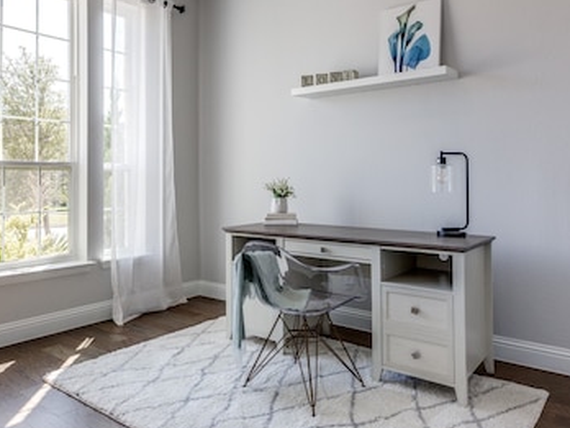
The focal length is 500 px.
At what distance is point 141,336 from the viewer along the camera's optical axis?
3323 millimetres

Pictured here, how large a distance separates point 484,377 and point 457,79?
5.52ft

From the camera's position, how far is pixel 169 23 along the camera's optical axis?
13.0 feet

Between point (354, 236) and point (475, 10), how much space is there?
154 centimetres

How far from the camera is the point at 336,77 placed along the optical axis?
338 centimetres

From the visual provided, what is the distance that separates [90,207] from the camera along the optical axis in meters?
3.50

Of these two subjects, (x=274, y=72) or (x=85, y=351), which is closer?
(x=85, y=351)

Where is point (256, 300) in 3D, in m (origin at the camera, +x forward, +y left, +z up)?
(3.16, 0.19, -0.53)

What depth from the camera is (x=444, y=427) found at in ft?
7.37

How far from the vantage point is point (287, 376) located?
8.88 feet

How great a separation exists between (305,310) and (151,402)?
0.84 m

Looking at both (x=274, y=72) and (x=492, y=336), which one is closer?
(x=492, y=336)

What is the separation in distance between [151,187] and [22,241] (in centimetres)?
105

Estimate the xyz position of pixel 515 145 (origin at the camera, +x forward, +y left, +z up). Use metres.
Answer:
(2.96, -1.28, 0.40)

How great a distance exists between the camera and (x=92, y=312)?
356 cm

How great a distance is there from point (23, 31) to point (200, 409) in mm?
2616

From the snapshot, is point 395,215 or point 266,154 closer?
point 395,215

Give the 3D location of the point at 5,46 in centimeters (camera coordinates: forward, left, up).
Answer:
(300, 182, 109)

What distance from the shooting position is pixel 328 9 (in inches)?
140

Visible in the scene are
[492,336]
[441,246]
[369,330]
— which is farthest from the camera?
[369,330]

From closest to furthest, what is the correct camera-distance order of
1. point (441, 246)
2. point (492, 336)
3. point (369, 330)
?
1. point (441, 246)
2. point (492, 336)
3. point (369, 330)

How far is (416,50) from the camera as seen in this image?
10.4ft

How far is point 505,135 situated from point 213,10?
261 cm
